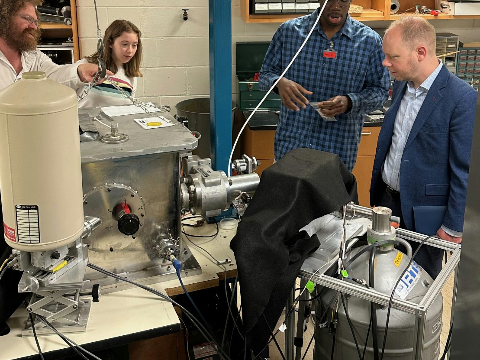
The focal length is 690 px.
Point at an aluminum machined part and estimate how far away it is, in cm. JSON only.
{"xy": [212, 188], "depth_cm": 182.7}
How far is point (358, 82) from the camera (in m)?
2.488
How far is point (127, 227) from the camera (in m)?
1.732
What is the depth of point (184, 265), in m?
1.867
